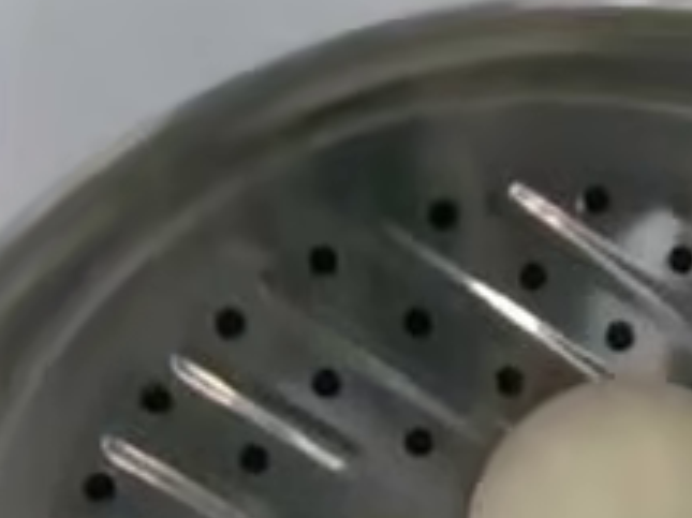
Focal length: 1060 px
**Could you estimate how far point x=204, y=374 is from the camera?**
About 0.24 m.

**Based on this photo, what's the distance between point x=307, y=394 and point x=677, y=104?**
About 0.11 m.

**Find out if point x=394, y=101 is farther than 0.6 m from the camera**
Nope.

